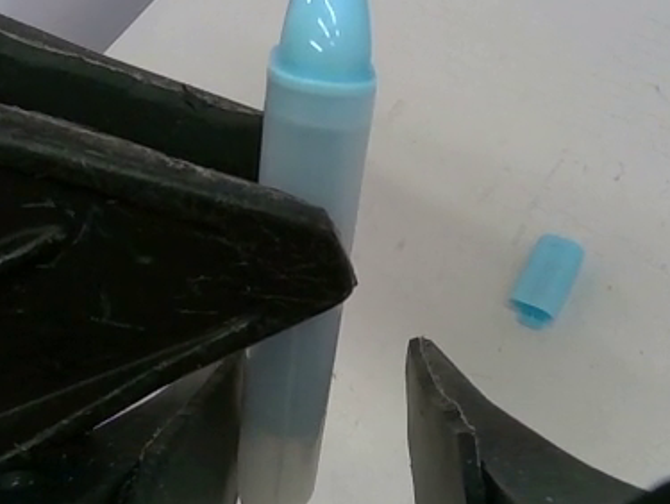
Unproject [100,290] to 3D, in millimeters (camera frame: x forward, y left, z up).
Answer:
(88, 29, -5)

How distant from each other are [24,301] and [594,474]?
0.071 metres

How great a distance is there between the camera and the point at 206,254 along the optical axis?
0.087 meters

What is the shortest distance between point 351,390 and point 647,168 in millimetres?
193

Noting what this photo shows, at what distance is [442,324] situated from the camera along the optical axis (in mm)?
361

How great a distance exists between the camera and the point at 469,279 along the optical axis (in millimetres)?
367

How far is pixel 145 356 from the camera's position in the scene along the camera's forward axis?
9.3 centimetres

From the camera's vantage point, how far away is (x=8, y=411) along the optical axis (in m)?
0.094

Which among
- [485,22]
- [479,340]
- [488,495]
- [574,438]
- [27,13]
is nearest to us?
[488,495]

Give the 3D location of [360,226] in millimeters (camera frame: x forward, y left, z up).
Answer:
(406, -15, 15)

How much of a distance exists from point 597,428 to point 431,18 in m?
0.281

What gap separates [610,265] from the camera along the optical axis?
0.343 meters

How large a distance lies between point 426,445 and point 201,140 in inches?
2.41

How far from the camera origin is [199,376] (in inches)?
4.65

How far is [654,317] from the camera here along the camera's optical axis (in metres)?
0.324

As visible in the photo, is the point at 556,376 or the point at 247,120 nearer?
the point at 247,120

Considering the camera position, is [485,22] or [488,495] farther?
[485,22]

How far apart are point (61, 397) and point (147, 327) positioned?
1.6 cm

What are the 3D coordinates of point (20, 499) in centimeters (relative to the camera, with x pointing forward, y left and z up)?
(6.6, 3.0, -2.3)

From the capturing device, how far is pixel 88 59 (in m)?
0.106

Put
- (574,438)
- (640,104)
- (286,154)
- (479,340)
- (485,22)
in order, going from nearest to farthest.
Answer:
(286,154), (574,438), (479,340), (640,104), (485,22)
